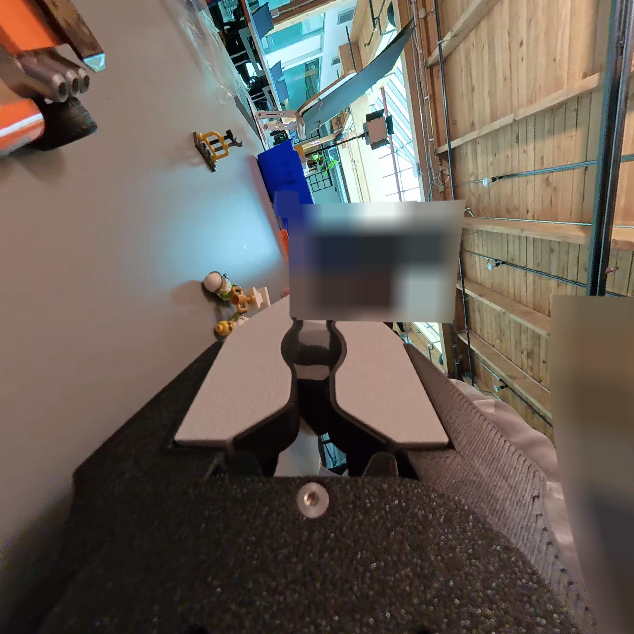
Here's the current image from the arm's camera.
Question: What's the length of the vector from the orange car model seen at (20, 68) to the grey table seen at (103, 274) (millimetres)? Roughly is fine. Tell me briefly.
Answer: Roughly 60 mm.

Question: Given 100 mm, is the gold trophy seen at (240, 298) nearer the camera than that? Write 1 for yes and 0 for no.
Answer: 0

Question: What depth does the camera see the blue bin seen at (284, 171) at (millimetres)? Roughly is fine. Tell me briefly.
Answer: Somewhere near 689 mm.

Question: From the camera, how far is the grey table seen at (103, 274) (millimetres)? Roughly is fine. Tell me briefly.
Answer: Looks like 105 mm.

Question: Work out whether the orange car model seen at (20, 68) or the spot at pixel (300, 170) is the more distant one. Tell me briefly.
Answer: I think the spot at pixel (300, 170).

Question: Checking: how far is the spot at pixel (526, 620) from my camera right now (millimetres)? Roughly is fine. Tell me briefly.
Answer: Estimated at 37 mm.

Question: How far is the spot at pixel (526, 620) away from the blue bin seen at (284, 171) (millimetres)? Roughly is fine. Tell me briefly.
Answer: About 782 mm.

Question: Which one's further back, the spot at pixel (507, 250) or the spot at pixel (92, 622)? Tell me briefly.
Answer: The spot at pixel (507, 250) sits farther back.

